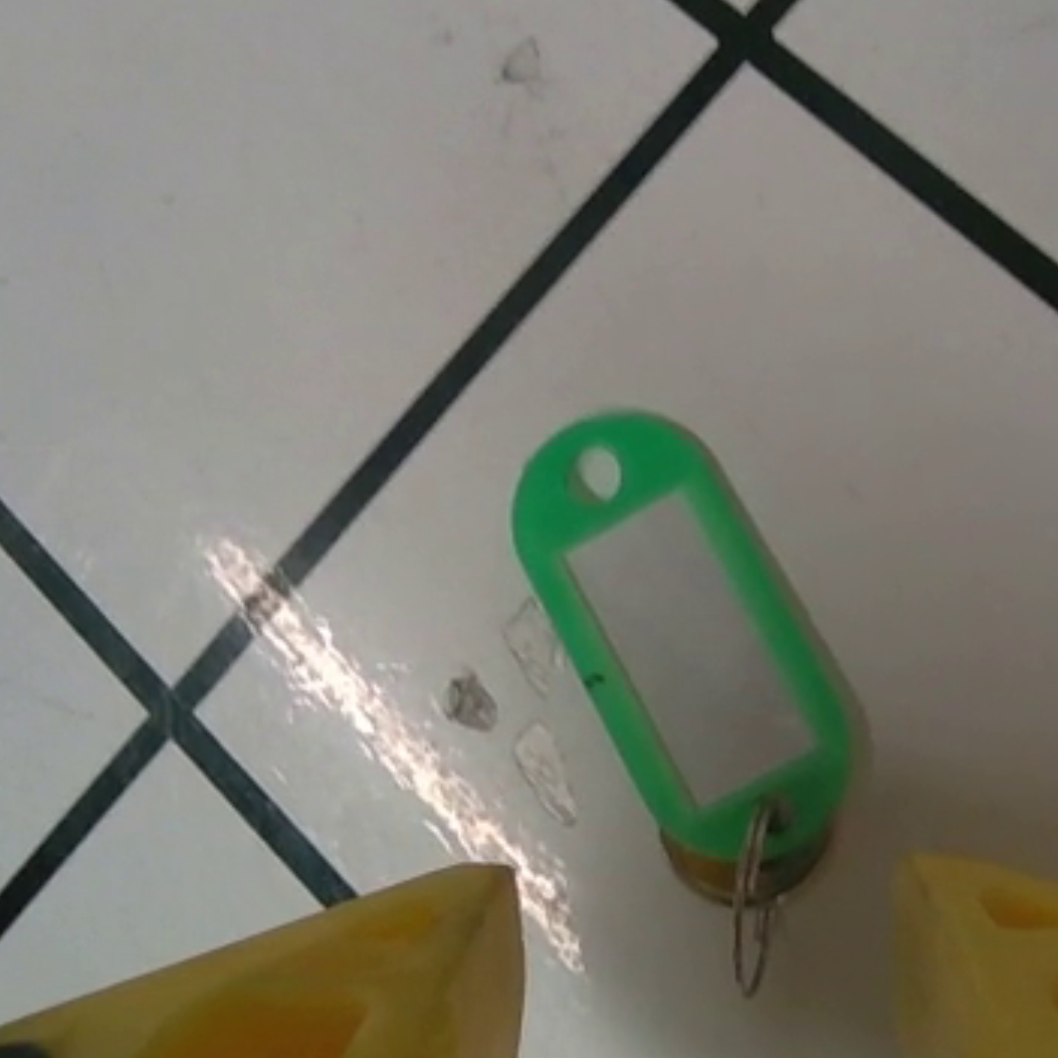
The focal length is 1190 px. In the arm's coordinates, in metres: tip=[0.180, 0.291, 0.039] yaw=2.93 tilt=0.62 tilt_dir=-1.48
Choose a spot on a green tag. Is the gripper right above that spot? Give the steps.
Green tag: pixel (700, 664)
Where the gripper would land: (760, 853)
Error right in the image ≈ -0.006 m
Error up in the image ≈ 0.019 m
Image right, in the arm's axes = (cos(yaw), sin(yaw)) = (cos(2.93), sin(2.93)) = (-0.978, 0.210)
Image up, in the arm's axes = (-sin(yaw), cos(yaw)) = (-0.210, -0.978)
Move = error right * image right + error up * image up = -0.006 * (-0.978, 0.210) + 0.019 * (-0.210, -0.978) = (0.002, -0.020) m
Target = tip + move = (0.180, 0.291) + (0.002, -0.020) = (0.182, 0.271) m
Distance to move = sqrt(0.002^2 + (-0.020)^2) = 0.02010 m
Lined up (within 0.02 m)? 0.02010 >= 0.02, so no
